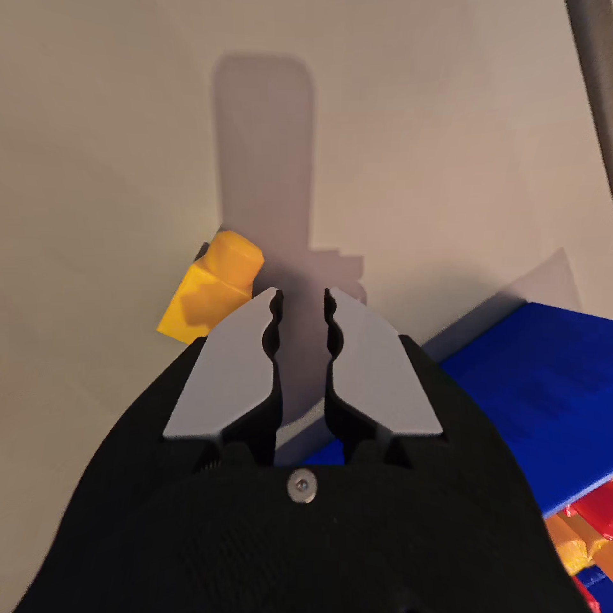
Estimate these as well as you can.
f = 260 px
Check whether pixel (538, 67) lies at a greater depth than pixel (558, 234).
No.

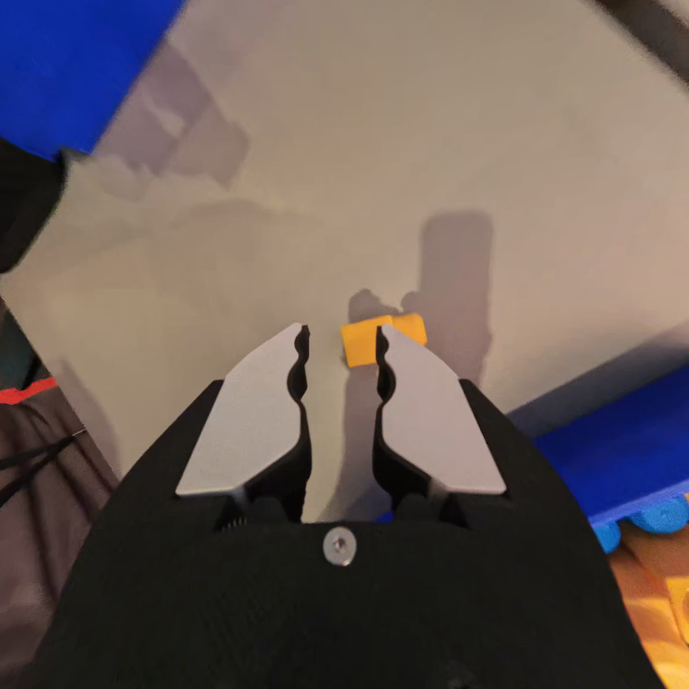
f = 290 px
Check whether pixel (91, 180) lies at a greater depth than pixel (289, 198).
Yes.

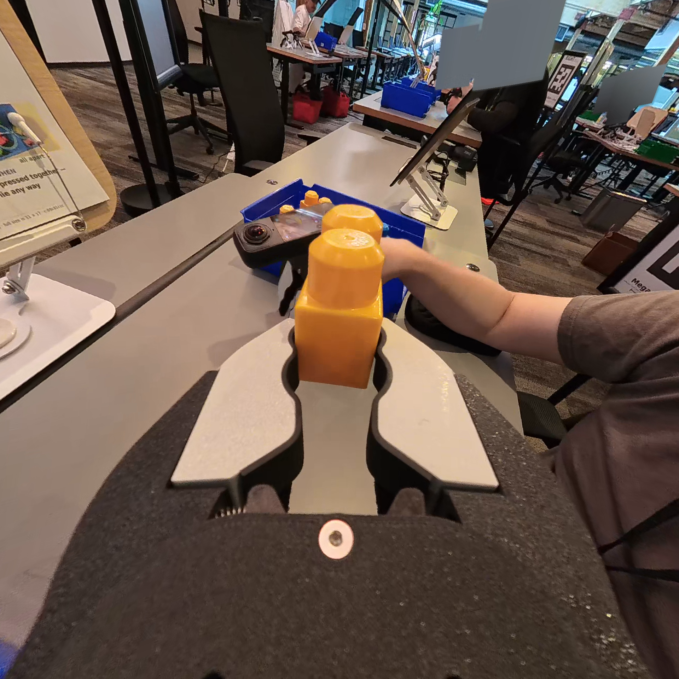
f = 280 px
Check whether pixel (352, 164) lies at a greater depth than pixel (137, 316).
Yes.

